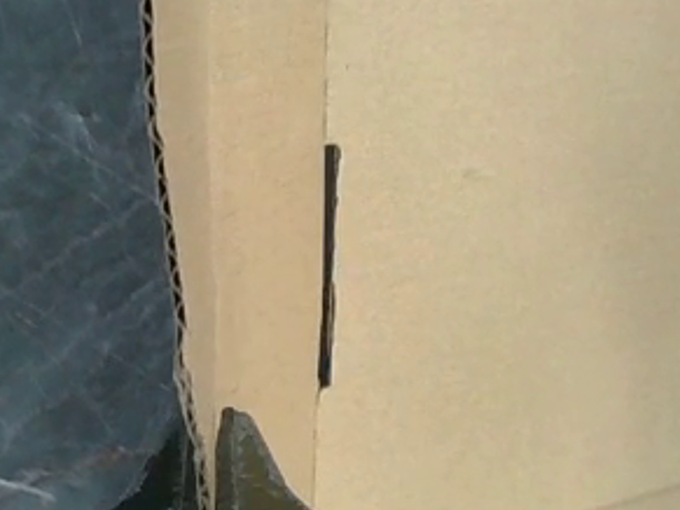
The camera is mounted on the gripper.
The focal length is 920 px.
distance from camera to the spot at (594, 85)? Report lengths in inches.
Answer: Roughly 10.7 in.
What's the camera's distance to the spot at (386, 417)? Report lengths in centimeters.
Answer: Roughly 25.1 cm.
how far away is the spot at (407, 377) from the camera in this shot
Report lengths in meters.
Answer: Roughly 0.253 m.
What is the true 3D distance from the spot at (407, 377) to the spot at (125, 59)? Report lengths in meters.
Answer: Roughly 0.112 m.
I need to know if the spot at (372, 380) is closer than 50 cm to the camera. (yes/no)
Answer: Yes.
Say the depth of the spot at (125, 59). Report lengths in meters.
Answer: Roughly 0.225 m.
